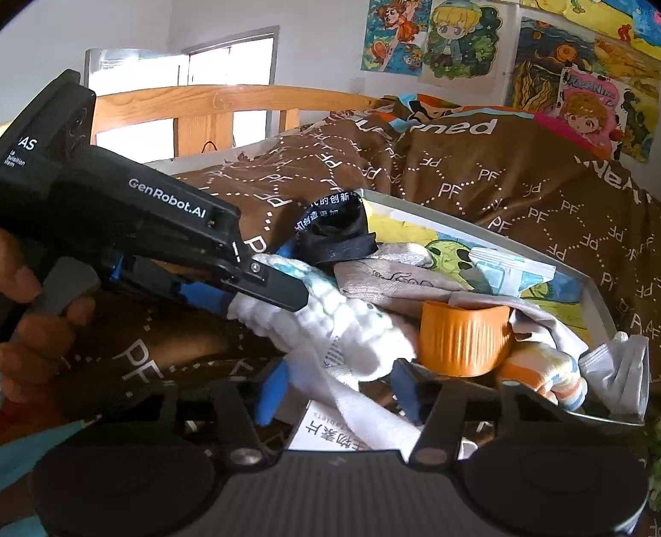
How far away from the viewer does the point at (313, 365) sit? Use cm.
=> 15.9
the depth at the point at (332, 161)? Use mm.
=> 462
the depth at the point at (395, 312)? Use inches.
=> 8.2
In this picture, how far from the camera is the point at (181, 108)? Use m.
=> 0.439
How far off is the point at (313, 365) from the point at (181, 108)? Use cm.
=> 48.8
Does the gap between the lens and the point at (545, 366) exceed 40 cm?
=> nope
